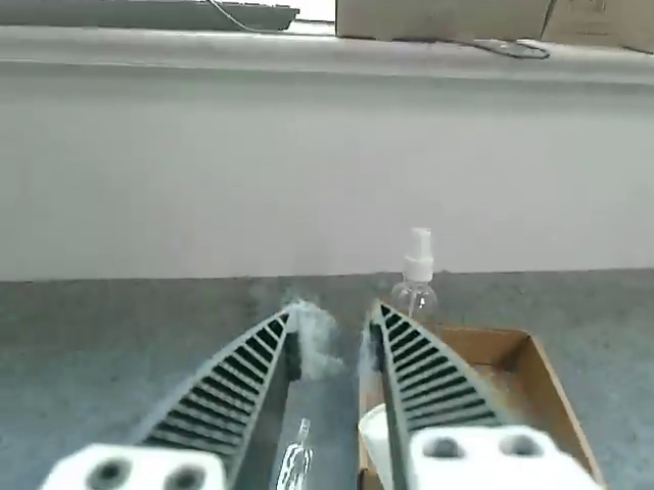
the surface at (522, 239) depth (from camera): 62.5 cm
the surface at (457, 96) compared to the surface at (45, 466), nearer: the surface at (45, 466)
the surface at (104, 327)–the pale wall @ (308, 174) distance: 28.3 cm
depth reading for the pale wall @ (308, 174): 54.7 cm
the surface at (59, 320) distance to camera: 51.3 cm
the surface at (104, 327) camera depth: 50.5 cm
farther one between the surface at (76, 385) and the surface at (383, 249): the surface at (383, 249)
